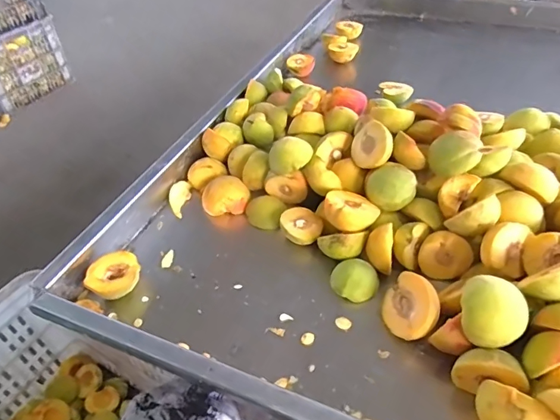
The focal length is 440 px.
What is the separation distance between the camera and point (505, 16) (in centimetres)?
106.7

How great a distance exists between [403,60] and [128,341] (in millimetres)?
820

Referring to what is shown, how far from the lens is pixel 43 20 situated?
5.605 ft

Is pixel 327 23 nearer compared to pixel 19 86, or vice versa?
pixel 327 23

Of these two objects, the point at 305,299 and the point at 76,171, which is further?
the point at 76,171

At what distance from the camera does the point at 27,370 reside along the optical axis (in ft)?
2.547

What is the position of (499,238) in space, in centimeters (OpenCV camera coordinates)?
(23.1, 3.0, 46.4)

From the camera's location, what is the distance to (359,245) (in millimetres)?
522

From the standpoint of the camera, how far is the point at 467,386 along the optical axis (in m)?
0.409

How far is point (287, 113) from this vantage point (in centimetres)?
67.7

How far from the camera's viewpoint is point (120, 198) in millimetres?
583

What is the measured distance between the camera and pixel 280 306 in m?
0.507

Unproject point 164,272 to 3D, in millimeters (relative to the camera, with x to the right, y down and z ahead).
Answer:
(-146, 80, 558)

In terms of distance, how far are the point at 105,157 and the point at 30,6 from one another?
0.613 m

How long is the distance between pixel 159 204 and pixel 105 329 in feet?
0.783

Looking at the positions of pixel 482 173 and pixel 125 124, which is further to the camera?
pixel 125 124

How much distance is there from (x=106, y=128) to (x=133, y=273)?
1.421 metres

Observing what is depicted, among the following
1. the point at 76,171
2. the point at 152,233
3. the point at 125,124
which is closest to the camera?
the point at 152,233

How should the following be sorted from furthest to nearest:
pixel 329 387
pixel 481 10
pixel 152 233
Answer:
pixel 481 10 → pixel 152 233 → pixel 329 387

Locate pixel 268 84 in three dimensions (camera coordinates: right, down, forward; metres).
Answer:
(-0.020, -0.227, 0.792)

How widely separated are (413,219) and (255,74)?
455 mm

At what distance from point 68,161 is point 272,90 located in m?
1.070

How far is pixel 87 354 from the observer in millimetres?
856
